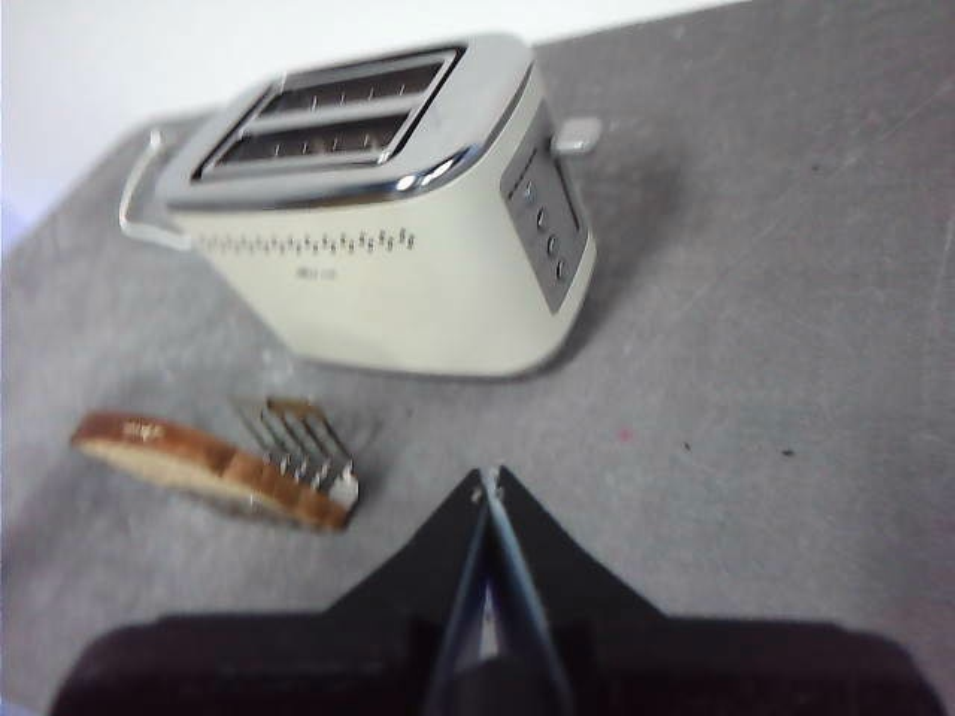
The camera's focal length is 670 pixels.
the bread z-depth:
34.7 cm
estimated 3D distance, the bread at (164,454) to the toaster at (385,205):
17.1 cm
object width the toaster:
24.7 cm
